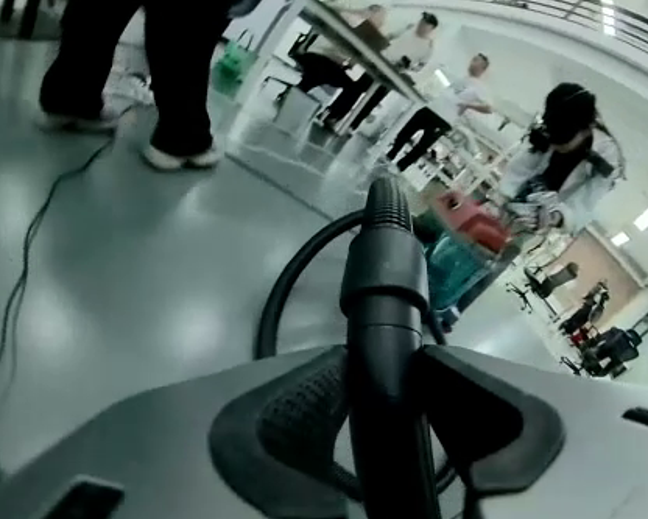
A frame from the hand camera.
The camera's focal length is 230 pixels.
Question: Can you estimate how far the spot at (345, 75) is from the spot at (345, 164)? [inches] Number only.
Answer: 42.7

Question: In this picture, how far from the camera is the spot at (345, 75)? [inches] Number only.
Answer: 77.5

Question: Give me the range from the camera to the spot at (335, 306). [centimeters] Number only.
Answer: 70.3

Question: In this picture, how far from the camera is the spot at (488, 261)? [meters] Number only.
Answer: 0.601

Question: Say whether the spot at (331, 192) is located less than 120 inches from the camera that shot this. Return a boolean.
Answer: True

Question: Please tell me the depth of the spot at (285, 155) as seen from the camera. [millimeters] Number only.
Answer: 1263

